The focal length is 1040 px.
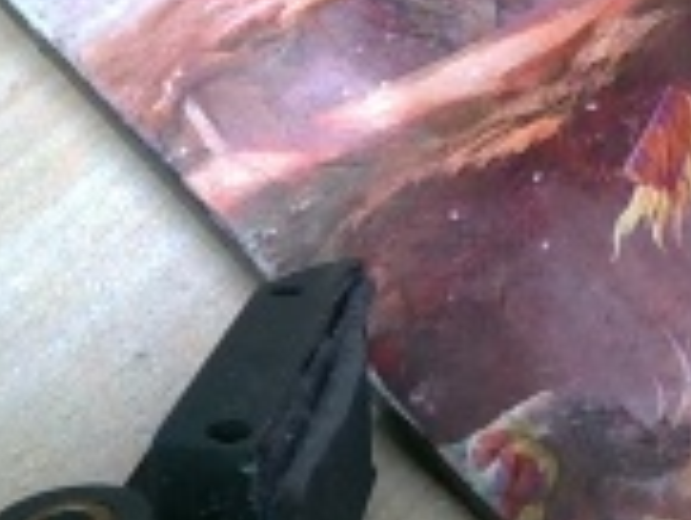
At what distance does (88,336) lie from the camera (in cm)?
11.6

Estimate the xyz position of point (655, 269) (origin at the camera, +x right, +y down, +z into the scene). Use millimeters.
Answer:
(36, 1, 116)

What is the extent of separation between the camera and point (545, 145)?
4.84 inches

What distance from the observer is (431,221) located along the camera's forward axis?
4.71 inches

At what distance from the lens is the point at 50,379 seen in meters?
0.114

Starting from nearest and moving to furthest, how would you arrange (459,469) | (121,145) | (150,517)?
(150,517) < (459,469) < (121,145)

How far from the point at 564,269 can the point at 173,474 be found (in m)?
0.061

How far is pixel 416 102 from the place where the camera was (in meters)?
0.128

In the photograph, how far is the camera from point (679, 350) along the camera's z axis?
0.112 metres

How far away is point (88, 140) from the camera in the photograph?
12.8cm

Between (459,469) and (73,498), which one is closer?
(73,498)

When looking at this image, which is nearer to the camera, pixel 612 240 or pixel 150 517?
pixel 150 517

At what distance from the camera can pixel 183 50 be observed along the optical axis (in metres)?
0.133

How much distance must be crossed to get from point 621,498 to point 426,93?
5.4 centimetres

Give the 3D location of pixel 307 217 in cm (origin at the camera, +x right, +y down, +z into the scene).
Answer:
(-0.4, -0.5, 12.1)

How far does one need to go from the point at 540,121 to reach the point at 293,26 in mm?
34

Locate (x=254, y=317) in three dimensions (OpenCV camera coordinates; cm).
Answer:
(-0.7, 0.5, 8.5)

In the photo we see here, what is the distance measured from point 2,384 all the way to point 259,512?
0.182ft

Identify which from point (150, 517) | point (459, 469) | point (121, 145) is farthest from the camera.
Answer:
point (121, 145)

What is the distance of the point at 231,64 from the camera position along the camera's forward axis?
0.433ft

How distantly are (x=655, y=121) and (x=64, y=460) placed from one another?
0.077 m

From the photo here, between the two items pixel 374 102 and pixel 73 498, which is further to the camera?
pixel 374 102
